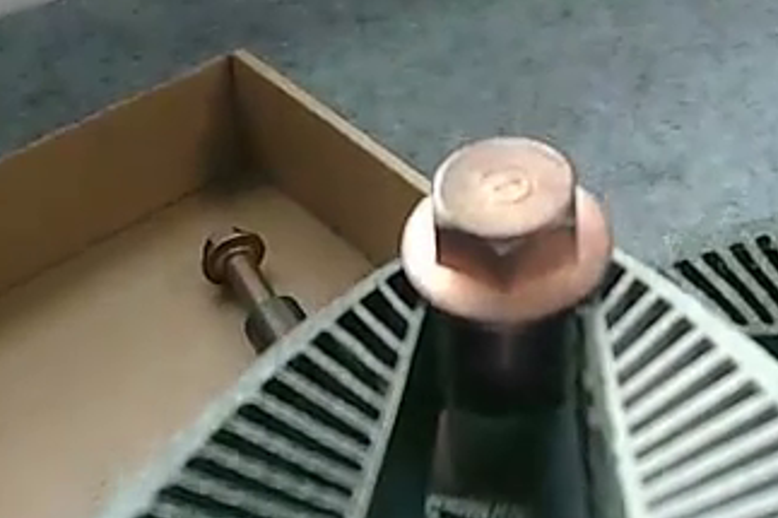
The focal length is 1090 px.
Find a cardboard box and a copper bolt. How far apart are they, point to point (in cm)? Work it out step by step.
Cardboard box: pixel (20, 328), depth ≈ 34.2 cm
Copper bolt: pixel (507, 244), depth ≈ 11.0 cm
Difference in the image plane ≈ 17.0 cm
Depth difference = 34.2 - 11.0 = 23.2 cm
Total distance = √(difference in the image plane² + depth difference²) = √(17.0² + 23.2²) = 28.8 cm
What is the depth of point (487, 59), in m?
0.47
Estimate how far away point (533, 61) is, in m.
0.47
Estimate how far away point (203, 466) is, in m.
0.09
